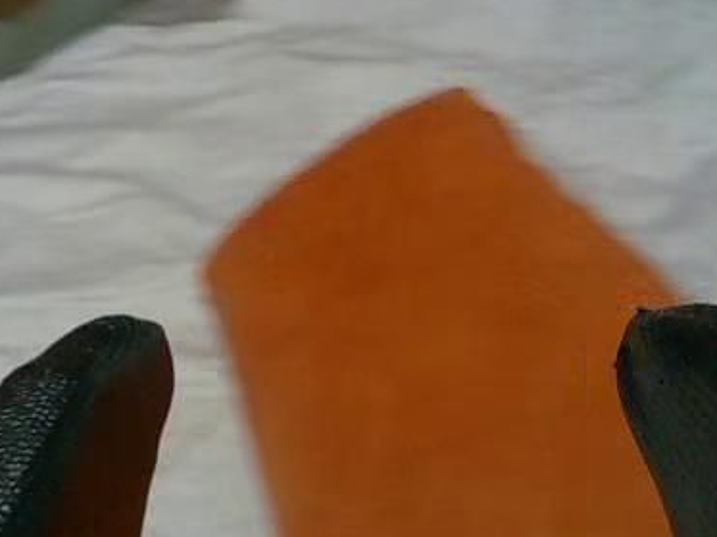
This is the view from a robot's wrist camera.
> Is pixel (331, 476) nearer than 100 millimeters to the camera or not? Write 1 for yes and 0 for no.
0
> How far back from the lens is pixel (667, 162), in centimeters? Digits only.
53.1
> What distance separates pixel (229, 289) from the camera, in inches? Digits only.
18.9
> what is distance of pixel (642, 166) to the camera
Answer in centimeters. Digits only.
53.6
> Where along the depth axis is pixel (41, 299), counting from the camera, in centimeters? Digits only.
62.1
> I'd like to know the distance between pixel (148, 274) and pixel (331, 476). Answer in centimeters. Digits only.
32.4
